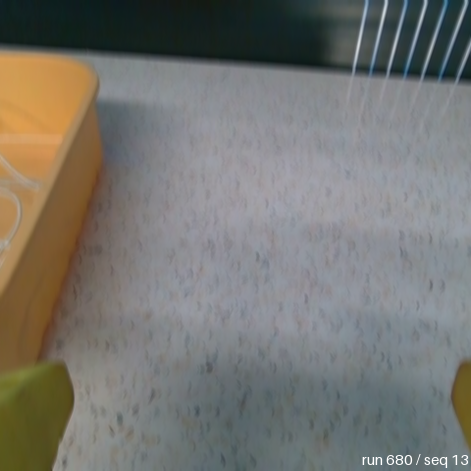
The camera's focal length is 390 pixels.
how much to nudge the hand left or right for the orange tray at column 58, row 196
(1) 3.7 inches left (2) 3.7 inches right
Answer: 1
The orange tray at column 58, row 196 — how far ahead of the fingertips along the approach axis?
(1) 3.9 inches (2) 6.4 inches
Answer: 1
